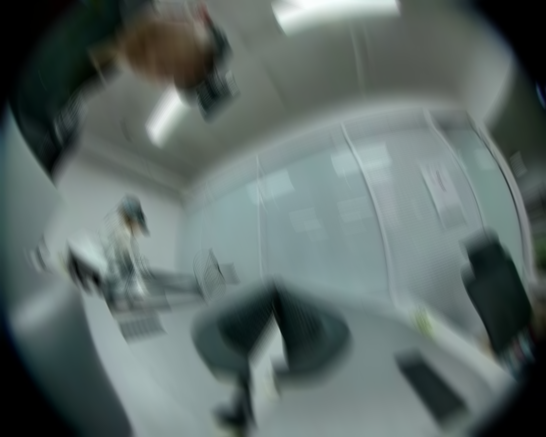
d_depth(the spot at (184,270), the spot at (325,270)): 111 cm
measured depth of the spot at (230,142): 250 cm
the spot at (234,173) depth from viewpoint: 205 cm
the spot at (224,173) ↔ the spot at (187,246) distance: 157 cm
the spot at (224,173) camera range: 222 cm
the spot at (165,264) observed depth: 215 cm
